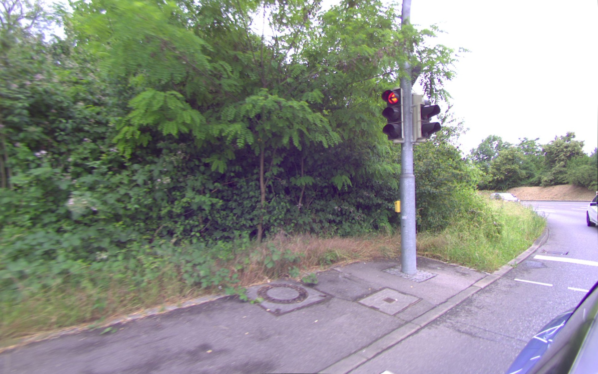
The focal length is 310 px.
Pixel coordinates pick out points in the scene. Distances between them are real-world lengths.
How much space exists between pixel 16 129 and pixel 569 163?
189ft

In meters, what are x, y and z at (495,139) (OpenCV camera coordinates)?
(35.13, -7.41, 54.29)

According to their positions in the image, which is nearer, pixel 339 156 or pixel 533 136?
pixel 339 156

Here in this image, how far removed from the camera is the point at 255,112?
16.3 feet

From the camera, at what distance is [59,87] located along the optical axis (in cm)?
453

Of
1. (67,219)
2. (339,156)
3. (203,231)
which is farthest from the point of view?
(339,156)

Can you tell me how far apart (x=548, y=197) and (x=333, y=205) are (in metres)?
47.8

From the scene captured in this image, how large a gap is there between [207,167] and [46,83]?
2712 mm

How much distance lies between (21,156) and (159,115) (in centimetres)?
186

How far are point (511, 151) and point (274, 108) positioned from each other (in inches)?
2202

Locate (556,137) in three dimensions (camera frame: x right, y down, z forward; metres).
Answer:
(38.86, -6.50, 46.01)

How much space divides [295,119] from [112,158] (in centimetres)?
307

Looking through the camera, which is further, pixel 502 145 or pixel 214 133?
pixel 502 145

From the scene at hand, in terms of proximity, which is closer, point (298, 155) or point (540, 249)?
point (298, 155)

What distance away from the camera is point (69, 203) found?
368cm

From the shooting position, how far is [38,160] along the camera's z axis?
494 centimetres

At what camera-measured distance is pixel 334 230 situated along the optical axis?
707cm

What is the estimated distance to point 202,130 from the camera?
4.98 meters

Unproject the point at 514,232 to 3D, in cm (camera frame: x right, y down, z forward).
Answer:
(588, 128, 831)

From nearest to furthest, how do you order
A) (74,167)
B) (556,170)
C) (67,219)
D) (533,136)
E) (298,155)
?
1. (67,219)
2. (74,167)
3. (298,155)
4. (556,170)
5. (533,136)

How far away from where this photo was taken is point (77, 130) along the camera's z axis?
196 inches

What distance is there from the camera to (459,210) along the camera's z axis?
7026mm

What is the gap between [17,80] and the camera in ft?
14.2
